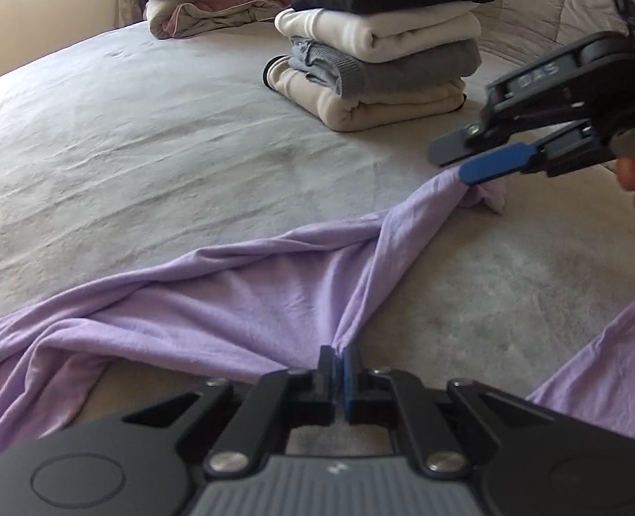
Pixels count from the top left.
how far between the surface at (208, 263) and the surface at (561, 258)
24.3 centimetres
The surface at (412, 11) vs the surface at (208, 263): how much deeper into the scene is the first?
7.1 centimetres
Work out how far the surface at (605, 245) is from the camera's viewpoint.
24.3 centimetres
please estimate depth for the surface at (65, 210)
26.4 centimetres
